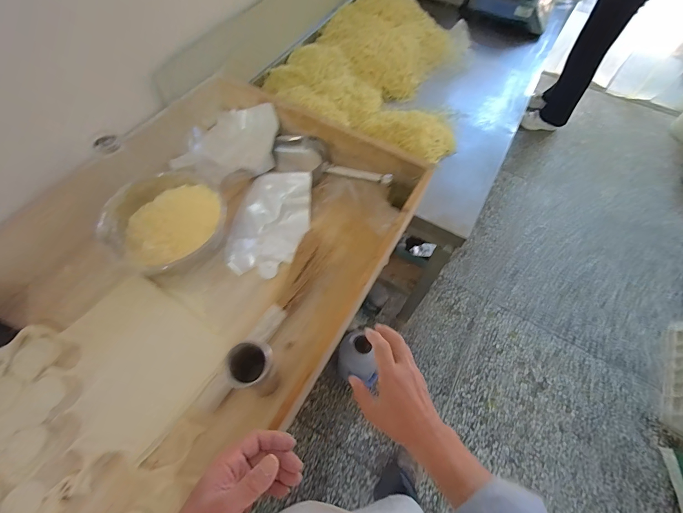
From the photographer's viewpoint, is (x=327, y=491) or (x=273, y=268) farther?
(x=327, y=491)

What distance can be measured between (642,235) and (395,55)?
186.5 cm

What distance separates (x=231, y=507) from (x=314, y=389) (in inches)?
43.01

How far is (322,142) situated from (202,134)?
1.105 ft

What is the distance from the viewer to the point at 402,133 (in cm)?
94.4

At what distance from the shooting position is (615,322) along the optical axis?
5.238 ft

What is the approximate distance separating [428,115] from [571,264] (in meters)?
1.299

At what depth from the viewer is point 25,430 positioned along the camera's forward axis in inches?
21.33

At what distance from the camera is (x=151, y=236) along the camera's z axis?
699 mm

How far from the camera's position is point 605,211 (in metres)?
1.942

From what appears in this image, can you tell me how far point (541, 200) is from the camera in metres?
1.955

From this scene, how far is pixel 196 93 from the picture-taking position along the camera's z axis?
0.872 metres

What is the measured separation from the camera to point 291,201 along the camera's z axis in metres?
0.767

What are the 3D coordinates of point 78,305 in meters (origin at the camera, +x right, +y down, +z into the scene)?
(-0.537, 0.099, 0.648)

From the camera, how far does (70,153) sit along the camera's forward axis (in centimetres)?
63.8

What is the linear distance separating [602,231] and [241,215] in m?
2.096

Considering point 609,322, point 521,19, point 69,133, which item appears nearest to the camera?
point 69,133

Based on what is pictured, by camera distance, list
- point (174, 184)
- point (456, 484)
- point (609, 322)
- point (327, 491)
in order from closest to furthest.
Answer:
point (456, 484) < point (174, 184) < point (327, 491) < point (609, 322)

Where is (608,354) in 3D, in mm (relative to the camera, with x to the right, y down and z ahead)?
(1276, 469, 1518)

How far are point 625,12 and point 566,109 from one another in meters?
0.532

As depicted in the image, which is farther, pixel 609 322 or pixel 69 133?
pixel 609 322

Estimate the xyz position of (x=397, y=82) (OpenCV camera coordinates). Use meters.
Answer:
(0.193, -0.597, 1.090)

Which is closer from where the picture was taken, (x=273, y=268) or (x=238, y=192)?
(x=273, y=268)
